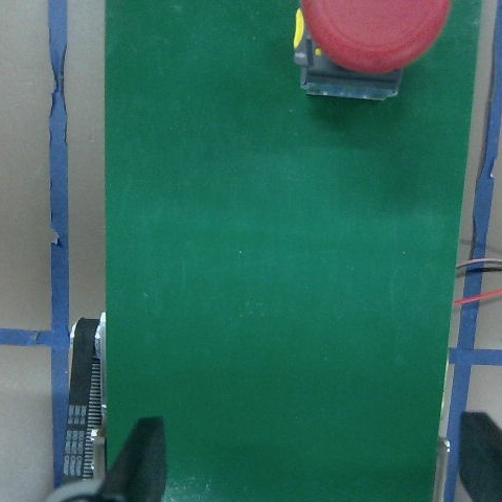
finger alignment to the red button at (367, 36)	right 1.6 cm, up 12.1 cm
